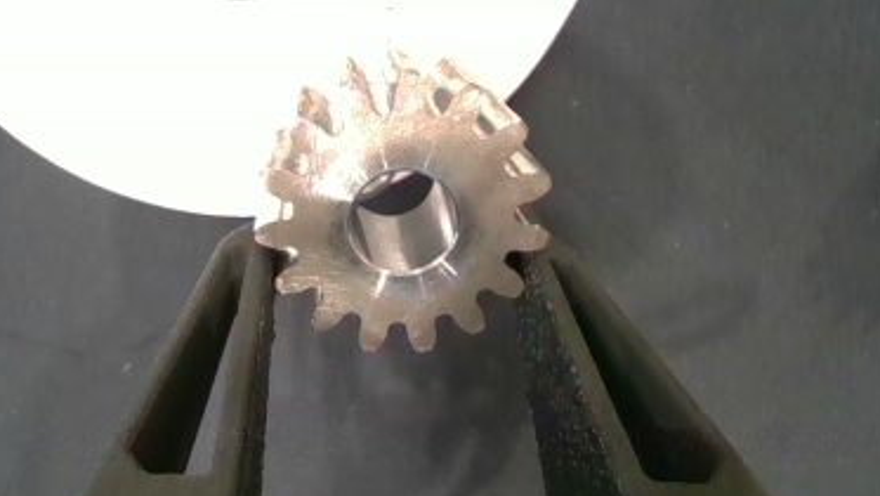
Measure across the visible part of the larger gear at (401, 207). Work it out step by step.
Actual size ~ 4.0 cm
Opposite edges: (344, 318), (469, 80)
Apparent size = sqrt((469 - 344)**2 + (318 - 80)**2) = 269 px
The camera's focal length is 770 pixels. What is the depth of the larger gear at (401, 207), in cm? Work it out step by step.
Depth = focal length * actual size / apparent size = 770 * 4.0 / 269 = 11.4 cm
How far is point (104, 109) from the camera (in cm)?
15.4
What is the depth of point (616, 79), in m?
0.165
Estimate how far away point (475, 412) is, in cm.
20.0
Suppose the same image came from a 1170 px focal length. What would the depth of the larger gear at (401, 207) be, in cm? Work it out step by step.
Depth = focal length * actual size / apparent size = 1170 * 4.0 / 269 = 17.4 cm
